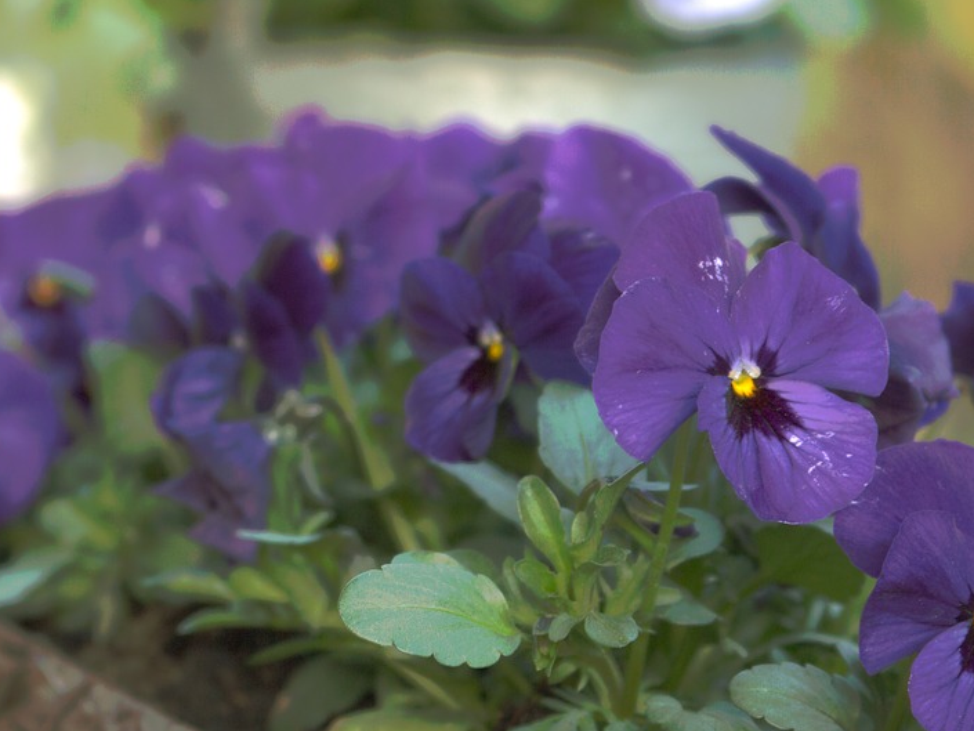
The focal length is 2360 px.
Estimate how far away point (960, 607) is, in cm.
39.3
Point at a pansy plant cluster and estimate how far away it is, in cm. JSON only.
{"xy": [524, 476], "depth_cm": 47.4}
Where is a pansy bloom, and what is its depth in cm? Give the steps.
Pixel: (741, 361)
Endpoints: (627, 241), (865, 485)
Apparent size = sqrt((865 - 627)**2 + (485 - 241)**2) = 341 px
Real size ~ 5.6 cm
Depth = focal length * real size / apparent size = 2360 * 5.6 / 341 = 38.8 cm
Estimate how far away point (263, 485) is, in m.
0.486
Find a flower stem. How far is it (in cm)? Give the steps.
Pixel: (658, 570)
Endpoints: (623, 715), (687, 424)
Apparent size = sqrt((687 - 623)**2 + (715 - 424)**2) = 298 px
Real size ~ 5.1 cm
Depth = focal length * real size / apparent size = 2360 * 5.1 / 298 = 40.4 cm
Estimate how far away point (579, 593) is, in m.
0.414
